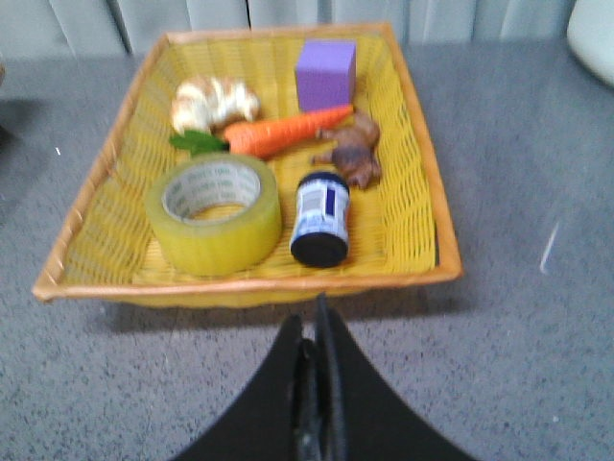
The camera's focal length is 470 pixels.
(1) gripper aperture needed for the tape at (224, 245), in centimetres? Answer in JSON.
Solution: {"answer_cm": 10.2}
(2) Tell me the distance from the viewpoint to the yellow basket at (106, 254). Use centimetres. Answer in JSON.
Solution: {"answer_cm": 37.8}
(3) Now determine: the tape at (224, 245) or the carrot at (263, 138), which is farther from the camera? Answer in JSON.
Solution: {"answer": "carrot"}
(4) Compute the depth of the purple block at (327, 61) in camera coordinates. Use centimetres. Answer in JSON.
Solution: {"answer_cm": 51.2}
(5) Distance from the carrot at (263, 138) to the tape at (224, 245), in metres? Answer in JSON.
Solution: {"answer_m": 0.154}
